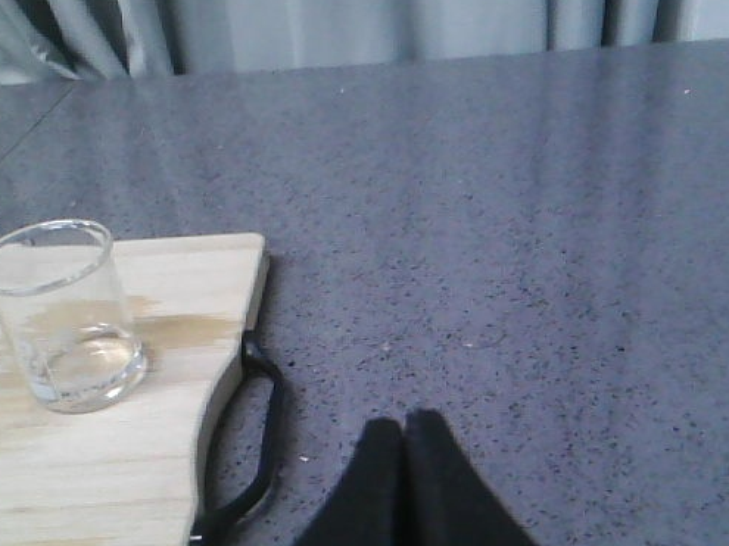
**Tell me which of the point at 492,256 and the point at 442,517 is more distant from the lens.
[A] the point at 442,517
[B] the point at 492,256**
B

**What's the additional depth of the point at 396,115 compared with the point at 516,212?
[A] 8.8 inches
[B] 5.5 inches**
B

**please estimate depth for the point at 664,321
[A] 13.0 inches
[B] 40.5 inches
[C] 7.4 inches
[D] 22.9 inches**
A

